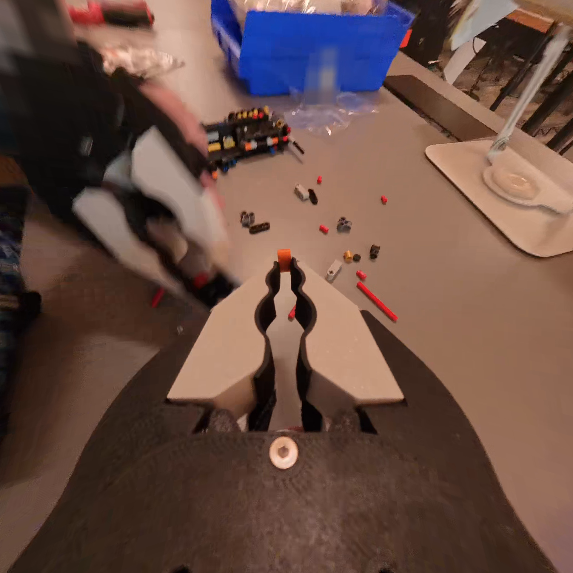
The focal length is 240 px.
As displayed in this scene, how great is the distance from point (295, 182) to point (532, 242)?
0.959 feet

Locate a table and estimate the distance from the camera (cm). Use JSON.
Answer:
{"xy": [434, 310], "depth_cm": 22.7}

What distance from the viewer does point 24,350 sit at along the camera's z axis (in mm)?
173

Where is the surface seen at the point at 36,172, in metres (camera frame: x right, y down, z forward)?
(-0.145, -0.066, 0.139)

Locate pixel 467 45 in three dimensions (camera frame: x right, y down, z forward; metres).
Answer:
(1.404, -1.875, 1.868)

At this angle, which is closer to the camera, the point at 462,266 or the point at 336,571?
the point at 336,571

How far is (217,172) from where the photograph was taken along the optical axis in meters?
0.298

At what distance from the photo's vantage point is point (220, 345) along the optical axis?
0.079 m

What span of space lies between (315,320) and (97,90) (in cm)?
16.0

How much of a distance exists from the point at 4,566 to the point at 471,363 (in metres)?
0.318

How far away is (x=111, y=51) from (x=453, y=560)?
681 millimetres

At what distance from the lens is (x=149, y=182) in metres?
0.139

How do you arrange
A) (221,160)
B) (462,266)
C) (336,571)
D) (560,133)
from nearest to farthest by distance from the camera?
1. (336,571)
2. (462,266)
3. (221,160)
4. (560,133)

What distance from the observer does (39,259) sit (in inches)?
8.32

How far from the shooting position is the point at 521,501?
0.158 m

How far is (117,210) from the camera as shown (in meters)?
0.144

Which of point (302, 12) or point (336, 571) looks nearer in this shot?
point (336, 571)

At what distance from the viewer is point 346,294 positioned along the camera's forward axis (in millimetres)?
226
